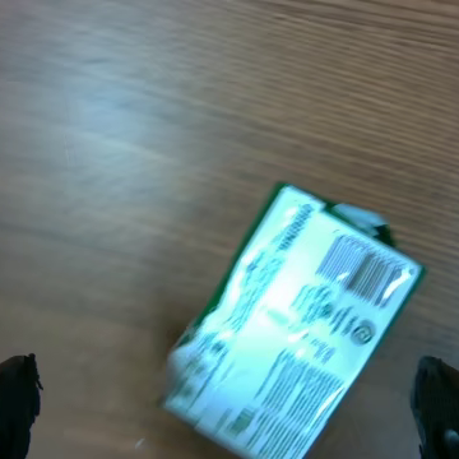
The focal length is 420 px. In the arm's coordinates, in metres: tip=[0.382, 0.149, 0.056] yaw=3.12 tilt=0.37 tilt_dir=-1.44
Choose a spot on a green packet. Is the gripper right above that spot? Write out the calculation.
Green packet: at (268, 358)
Going straight down, the gripper lands at: (231, 321)
Error right in the image ≈ 0.013 m
Error up in the image ≈ -0.013 m
Image right, in the arm's axes = (cos(yaw), sin(yaw)) = (cos(3.12), sin(3.12)) = (-1.000, 0.022)
Image up, in the arm's axes = (-sin(yaw), cos(yaw)) = (-0.022, -1.000)
Move = error right × image right + error up × image up = 0.013 × (-1.000, 0.022) + (-0.013) × (-0.022, -1.000) = (-0.013, 0.013) m
New position = tip + move = (0.382, 0.149) + (-0.013, 0.013) = (0.369, 0.162) m
Length of the move = √((-0.013)² + 0.013²) = 0.018 m
Lined up (within 0.02 m)? 0.018 < 0.02, so yes
